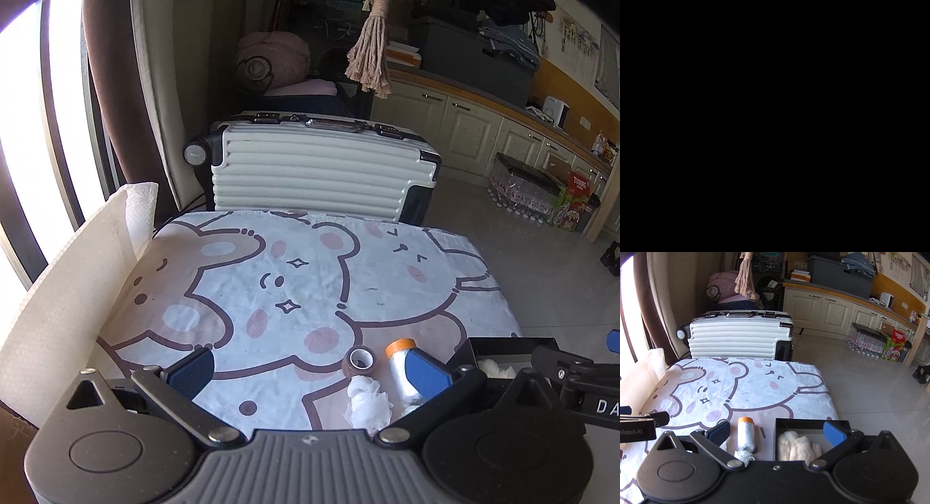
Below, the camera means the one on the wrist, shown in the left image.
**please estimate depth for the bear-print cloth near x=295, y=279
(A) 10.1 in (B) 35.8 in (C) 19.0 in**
C

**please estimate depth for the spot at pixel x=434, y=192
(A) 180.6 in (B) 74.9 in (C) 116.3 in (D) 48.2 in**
D

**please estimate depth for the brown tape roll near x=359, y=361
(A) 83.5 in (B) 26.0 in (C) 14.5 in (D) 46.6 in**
C

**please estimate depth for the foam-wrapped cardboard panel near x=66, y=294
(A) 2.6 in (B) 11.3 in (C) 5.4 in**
B

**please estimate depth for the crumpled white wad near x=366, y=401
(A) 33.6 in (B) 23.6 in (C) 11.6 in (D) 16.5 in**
C

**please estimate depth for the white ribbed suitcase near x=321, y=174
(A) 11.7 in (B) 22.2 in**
B

